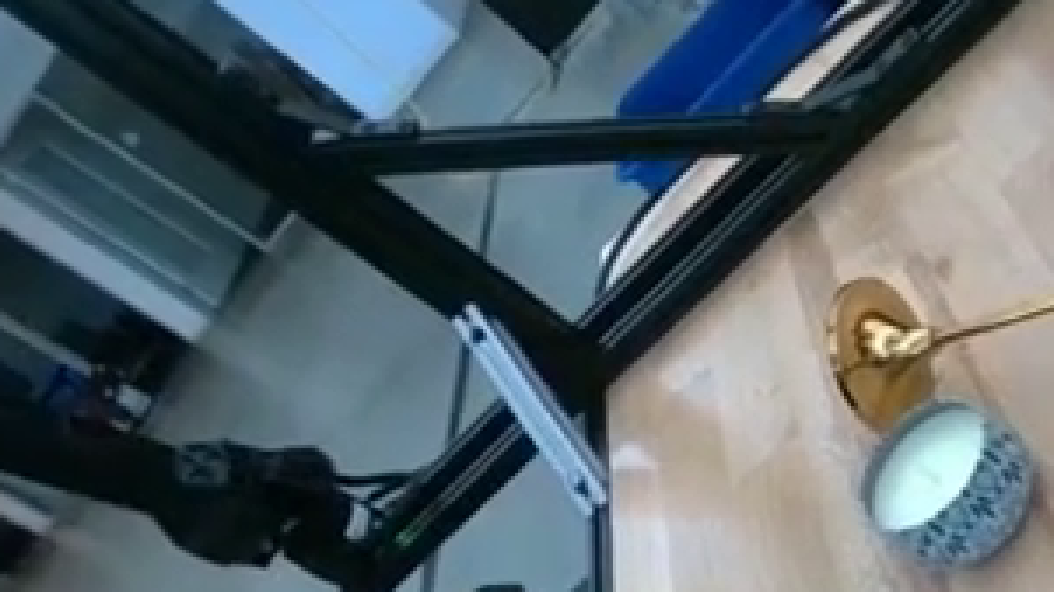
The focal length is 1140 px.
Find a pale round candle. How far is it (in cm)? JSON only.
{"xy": [950, 467], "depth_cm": 40.7}
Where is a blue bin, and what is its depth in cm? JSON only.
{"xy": [765, 19], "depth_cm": 231.5}
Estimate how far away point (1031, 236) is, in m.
0.50
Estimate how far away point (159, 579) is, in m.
4.58
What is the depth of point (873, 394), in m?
0.46
